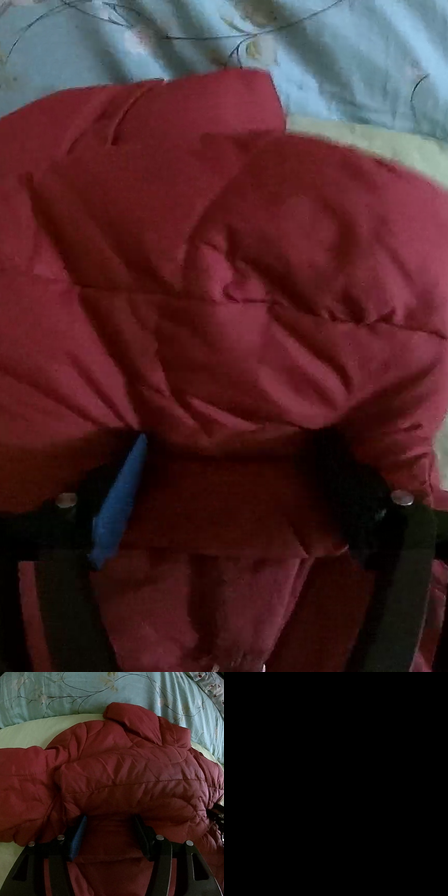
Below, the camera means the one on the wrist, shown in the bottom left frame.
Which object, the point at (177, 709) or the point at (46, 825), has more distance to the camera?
Probably the point at (177, 709).
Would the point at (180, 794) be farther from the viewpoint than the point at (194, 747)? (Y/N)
N
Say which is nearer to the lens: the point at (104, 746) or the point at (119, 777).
Going with the point at (119, 777).
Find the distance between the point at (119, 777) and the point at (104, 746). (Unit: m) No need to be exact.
0.07 meters
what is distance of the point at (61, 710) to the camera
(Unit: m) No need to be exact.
Around 0.25 meters.
